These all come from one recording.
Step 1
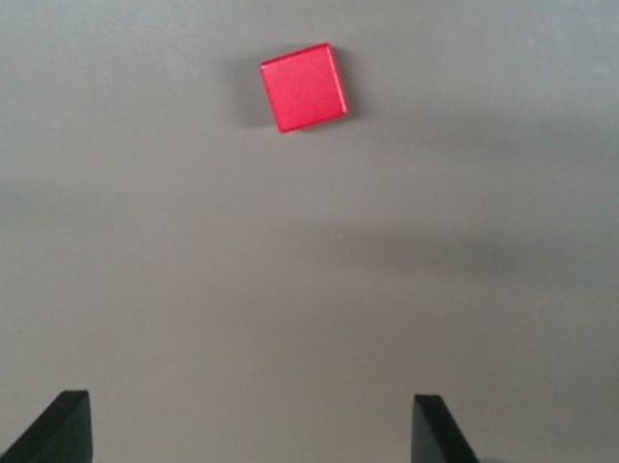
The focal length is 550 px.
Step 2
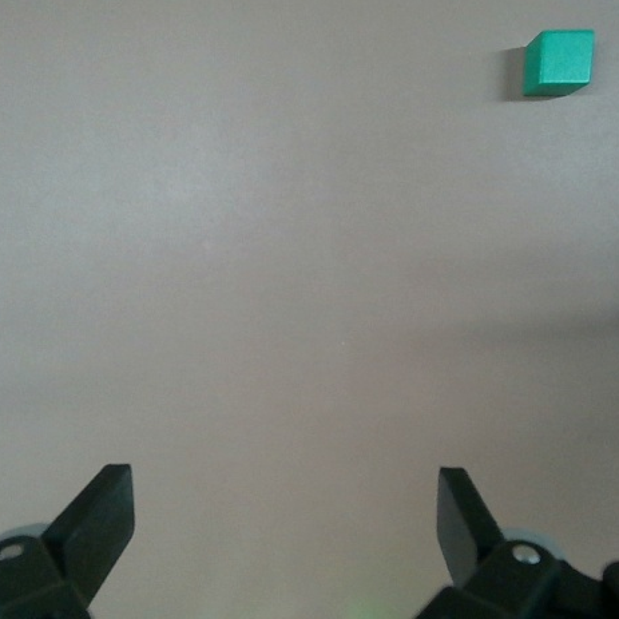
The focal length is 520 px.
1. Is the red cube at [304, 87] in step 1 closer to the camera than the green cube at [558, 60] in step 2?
Yes.
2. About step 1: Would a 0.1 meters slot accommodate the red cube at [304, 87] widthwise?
Yes.
